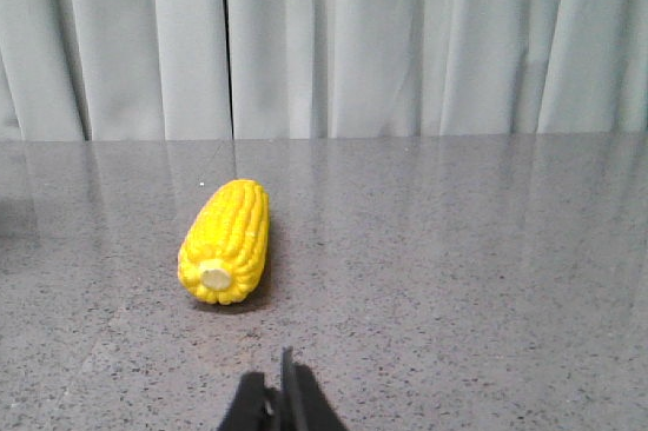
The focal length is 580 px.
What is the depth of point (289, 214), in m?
0.493
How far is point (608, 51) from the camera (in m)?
0.697
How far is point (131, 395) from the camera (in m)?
0.273
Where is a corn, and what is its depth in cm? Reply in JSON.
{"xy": [222, 251], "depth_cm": 32.6}
